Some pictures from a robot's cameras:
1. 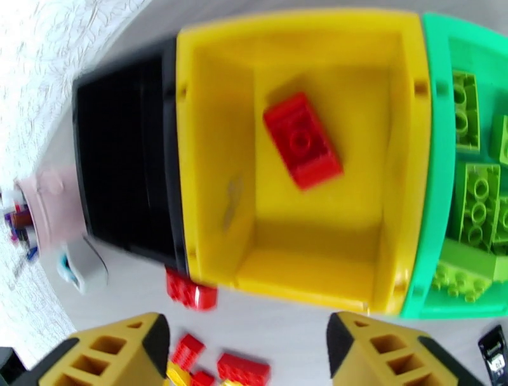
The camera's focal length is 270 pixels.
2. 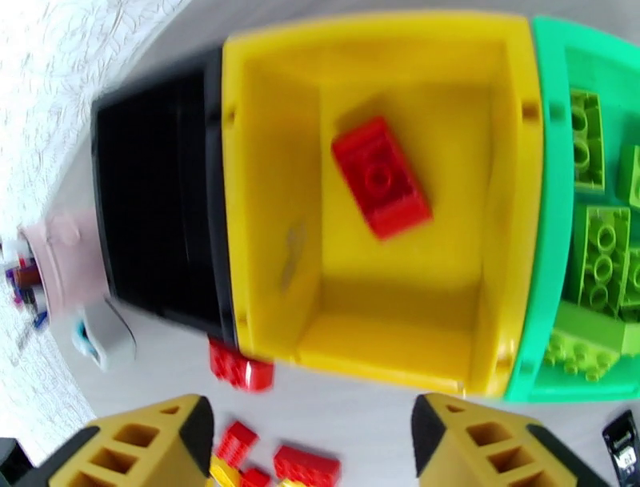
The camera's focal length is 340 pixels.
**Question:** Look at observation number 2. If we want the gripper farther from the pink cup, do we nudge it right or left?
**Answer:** Right

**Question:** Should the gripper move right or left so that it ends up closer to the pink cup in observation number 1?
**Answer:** Left

